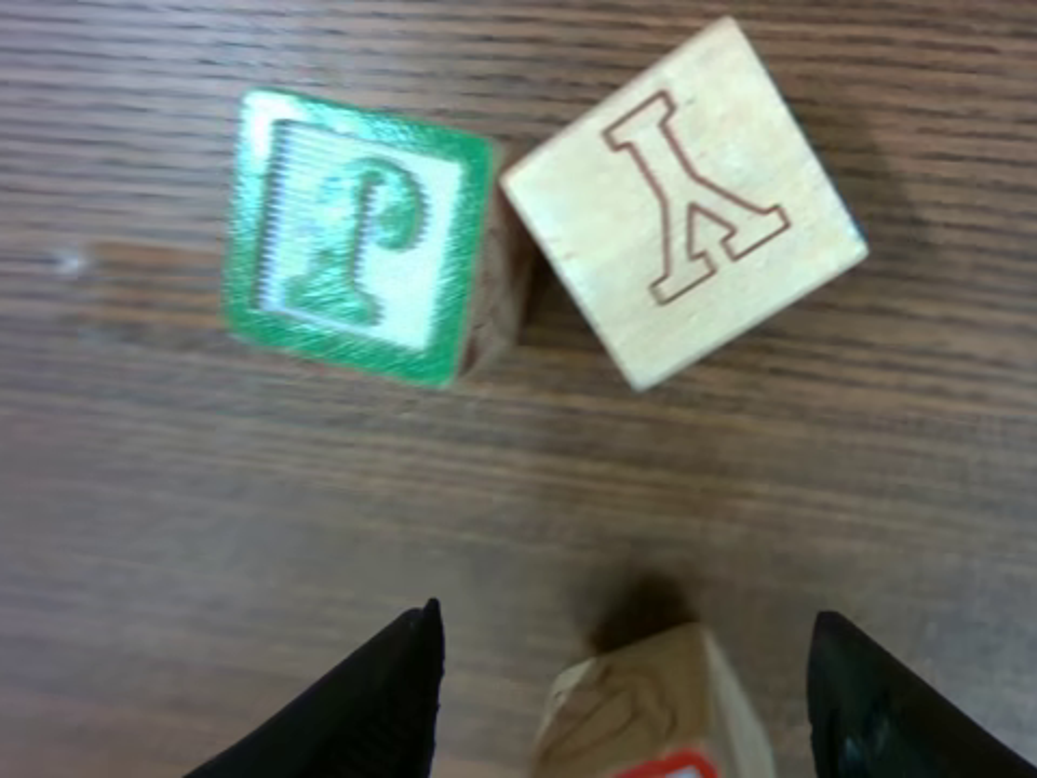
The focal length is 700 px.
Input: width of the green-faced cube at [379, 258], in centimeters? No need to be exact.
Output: 4cm
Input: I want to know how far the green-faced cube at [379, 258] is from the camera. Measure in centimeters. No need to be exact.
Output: 8cm
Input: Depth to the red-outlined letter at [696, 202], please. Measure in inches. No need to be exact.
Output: 3in
